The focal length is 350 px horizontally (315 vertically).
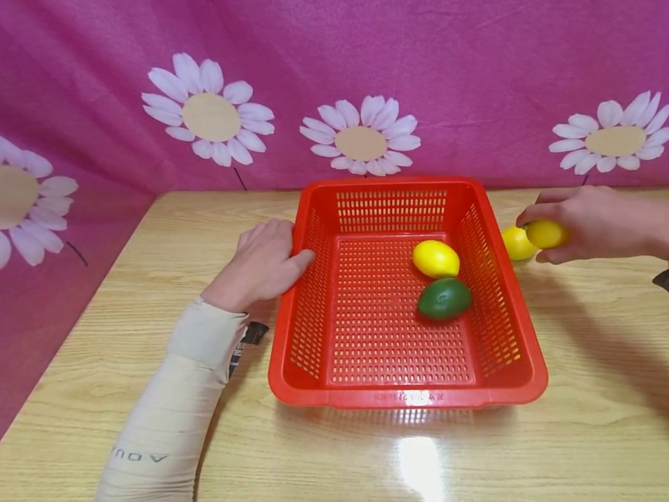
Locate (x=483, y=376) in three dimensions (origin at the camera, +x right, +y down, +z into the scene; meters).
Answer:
(0.175, 0.165, 0.398)

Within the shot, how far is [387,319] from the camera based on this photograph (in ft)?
1.570

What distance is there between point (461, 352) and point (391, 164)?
0.341 metres

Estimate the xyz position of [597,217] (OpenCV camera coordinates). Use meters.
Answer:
(0.253, -0.036, 0.315)

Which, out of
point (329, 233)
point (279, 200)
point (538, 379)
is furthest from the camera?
point (279, 200)

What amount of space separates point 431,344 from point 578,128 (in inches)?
16.73

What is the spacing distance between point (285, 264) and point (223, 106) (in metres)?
0.302

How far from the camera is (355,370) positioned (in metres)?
0.438

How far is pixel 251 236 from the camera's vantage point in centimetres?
45.3

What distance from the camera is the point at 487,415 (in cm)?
38.6

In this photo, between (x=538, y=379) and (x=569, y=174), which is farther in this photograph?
(x=569, y=174)

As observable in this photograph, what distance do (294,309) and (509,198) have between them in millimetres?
455

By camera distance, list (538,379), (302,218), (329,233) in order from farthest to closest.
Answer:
(329,233)
(302,218)
(538,379)

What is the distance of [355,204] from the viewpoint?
1.893 feet

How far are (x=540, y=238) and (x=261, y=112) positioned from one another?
431 mm

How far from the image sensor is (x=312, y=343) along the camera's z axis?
423 mm

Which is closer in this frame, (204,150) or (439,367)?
(439,367)

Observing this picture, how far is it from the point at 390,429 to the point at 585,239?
0.309 meters

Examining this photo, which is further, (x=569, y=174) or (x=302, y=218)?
(x=569, y=174)

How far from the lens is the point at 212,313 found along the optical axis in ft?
1.186

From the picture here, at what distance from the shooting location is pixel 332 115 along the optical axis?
0.487m

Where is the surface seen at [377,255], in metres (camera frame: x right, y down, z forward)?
(0.069, 0.008, 0.551)

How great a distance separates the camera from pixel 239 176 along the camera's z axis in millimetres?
646
